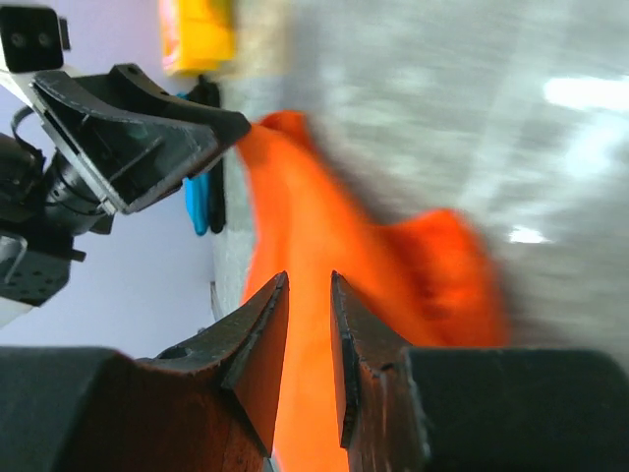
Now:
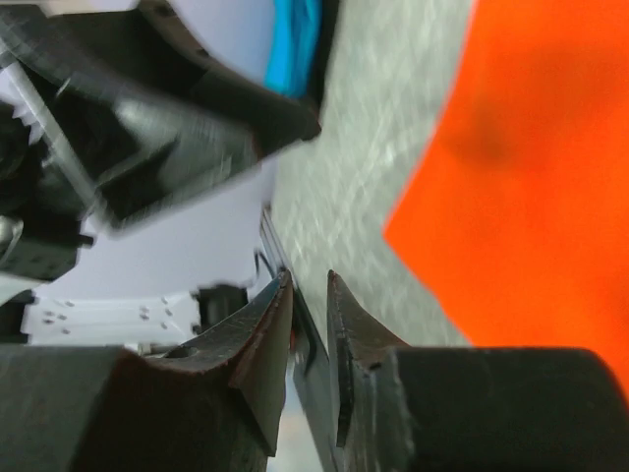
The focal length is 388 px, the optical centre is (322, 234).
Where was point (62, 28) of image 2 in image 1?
moved
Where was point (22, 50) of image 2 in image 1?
moved
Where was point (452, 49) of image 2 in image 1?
hidden
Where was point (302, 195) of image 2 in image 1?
[226, 274]
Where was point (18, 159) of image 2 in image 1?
moved
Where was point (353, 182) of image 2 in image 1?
[243, 268]
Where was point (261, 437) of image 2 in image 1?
on the gripper
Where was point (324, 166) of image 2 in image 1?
[232, 252]
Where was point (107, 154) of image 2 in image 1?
moved
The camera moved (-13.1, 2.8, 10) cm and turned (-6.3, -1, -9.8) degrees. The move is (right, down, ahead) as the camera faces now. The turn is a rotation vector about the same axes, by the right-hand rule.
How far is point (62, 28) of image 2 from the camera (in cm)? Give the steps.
Same point in image 1: it moved, so can't triangulate
Depth ~ 16.1 cm
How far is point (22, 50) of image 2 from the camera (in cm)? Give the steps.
Same point in image 1: it moved, so can't triangulate
Depth ~ 15.3 cm
